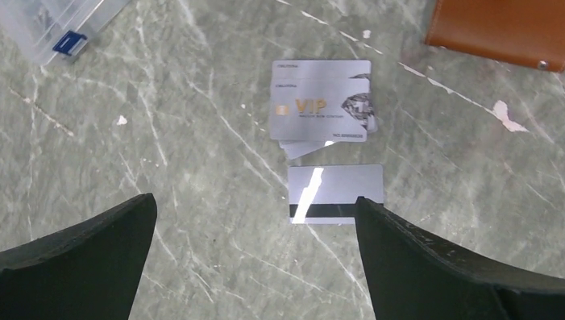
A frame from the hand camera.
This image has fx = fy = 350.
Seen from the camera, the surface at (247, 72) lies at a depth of three hundred thirty-one millimetres.
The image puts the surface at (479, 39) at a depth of two hundred seventy-six millimetres.
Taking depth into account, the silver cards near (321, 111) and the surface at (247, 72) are eighty-two millimetres apart.
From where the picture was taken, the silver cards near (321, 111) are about three hundred nine millimetres away.
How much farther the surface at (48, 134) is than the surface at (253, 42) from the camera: fifty-six millimetres.
